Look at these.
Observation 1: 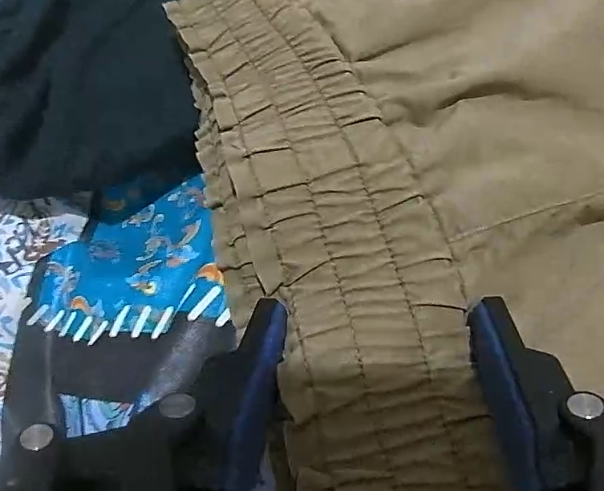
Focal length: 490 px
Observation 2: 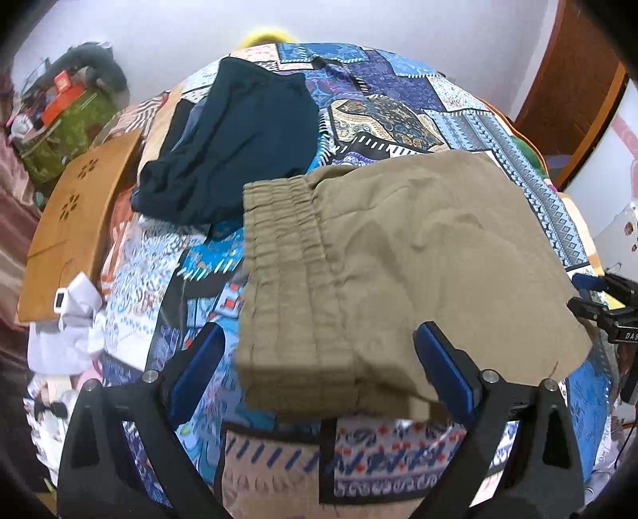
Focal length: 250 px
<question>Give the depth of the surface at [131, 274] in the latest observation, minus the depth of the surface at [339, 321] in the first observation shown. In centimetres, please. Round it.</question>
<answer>13 cm</answer>
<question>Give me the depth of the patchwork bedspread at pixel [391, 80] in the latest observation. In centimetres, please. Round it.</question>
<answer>47 cm</answer>
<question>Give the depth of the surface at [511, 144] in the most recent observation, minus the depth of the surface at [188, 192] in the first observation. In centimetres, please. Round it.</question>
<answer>11 cm</answer>
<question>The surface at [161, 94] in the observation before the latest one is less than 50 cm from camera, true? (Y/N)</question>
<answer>Y</answer>
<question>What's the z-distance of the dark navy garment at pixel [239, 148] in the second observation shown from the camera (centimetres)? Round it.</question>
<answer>31 cm</answer>
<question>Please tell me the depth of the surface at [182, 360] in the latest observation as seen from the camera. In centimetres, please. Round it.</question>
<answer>7 cm</answer>
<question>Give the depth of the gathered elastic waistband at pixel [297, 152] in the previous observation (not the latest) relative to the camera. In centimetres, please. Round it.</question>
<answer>14 cm</answer>
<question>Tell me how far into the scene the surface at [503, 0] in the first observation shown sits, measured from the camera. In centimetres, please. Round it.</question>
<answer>15 cm</answer>
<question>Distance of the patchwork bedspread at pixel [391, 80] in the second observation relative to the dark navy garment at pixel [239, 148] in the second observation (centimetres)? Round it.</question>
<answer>44 cm</answer>
